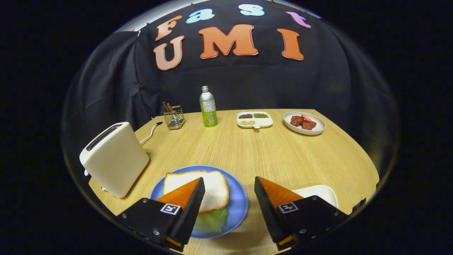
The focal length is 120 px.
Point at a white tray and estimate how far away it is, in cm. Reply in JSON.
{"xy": [263, 122], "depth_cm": 49.3}
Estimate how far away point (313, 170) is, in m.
0.229
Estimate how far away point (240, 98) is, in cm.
74.4
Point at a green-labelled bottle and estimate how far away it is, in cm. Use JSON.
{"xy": [206, 97], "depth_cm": 45.9}
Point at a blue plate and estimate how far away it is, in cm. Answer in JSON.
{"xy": [238, 204], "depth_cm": 17.4}
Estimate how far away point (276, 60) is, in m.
0.540
